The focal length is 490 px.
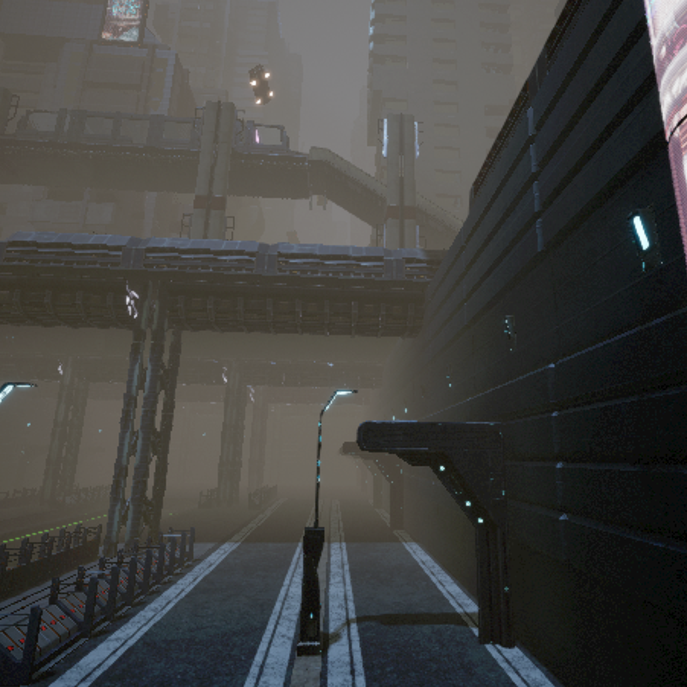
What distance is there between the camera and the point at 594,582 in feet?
26.2

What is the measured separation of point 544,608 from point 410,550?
12990 millimetres

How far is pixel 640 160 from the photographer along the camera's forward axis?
669 centimetres

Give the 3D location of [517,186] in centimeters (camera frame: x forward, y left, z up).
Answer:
(1135, -420, 379)

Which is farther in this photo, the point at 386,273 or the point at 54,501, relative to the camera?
the point at 54,501

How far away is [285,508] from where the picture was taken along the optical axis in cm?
4033

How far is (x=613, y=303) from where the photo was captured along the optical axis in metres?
7.56

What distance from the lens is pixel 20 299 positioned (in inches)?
900

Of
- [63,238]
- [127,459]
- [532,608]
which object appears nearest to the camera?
[532,608]

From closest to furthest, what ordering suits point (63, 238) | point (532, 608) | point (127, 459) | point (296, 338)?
1. point (532, 608)
2. point (127, 459)
3. point (63, 238)
4. point (296, 338)

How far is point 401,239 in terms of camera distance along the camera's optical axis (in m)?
35.1

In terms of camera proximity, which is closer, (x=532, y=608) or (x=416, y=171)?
(x=532, y=608)

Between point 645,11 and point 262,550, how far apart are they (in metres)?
22.4

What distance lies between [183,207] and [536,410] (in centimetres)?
5184

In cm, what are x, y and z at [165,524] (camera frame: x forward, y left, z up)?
(3045, 1058, -1083)

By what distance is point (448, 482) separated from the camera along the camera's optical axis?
11.9 meters

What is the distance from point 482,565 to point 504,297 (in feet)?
21.8

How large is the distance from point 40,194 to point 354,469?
181 ft

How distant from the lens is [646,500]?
6340mm

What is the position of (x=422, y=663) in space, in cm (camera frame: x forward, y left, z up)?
(1015, -167, -656)

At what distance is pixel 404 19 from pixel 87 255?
53.7 m

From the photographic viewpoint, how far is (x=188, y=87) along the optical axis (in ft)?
198

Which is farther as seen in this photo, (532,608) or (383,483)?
(383,483)
